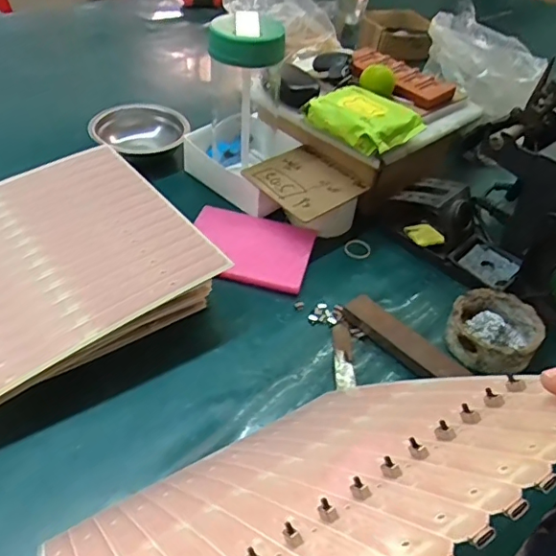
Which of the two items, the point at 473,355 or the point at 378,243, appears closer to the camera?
the point at 473,355

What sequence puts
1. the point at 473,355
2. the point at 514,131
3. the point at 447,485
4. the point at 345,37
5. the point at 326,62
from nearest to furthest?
1. the point at 447,485
2. the point at 473,355
3. the point at 514,131
4. the point at 326,62
5. the point at 345,37

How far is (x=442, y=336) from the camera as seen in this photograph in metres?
0.55

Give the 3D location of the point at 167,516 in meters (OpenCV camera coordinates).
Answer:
(-0.061, 0.132, 0.301)

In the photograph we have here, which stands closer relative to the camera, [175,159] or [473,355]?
[473,355]

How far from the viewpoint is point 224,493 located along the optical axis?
29.9cm

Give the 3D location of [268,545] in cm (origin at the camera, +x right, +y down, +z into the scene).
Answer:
(-0.4, 10.6, 21.4)

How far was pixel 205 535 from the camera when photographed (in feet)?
0.82

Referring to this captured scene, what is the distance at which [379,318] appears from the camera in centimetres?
54.3

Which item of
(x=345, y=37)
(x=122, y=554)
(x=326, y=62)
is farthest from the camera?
(x=345, y=37)

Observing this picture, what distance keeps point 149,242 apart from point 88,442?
190 millimetres

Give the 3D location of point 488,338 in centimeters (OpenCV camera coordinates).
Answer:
(20.4, 5.9, 52.7)

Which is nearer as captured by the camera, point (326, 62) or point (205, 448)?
point (205, 448)

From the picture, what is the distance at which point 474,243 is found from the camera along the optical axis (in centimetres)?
64.4

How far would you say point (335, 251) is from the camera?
67.8cm

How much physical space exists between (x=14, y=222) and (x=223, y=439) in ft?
0.97

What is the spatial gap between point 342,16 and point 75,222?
32.53 inches

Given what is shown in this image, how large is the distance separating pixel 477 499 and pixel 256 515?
106 millimetres

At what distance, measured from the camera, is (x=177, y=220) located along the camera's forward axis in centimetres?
54.8

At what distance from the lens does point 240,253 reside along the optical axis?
60.6 centimetres

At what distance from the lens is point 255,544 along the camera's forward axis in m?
0.22

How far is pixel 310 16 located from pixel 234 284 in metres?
0.59

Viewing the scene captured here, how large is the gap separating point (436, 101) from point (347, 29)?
457mm
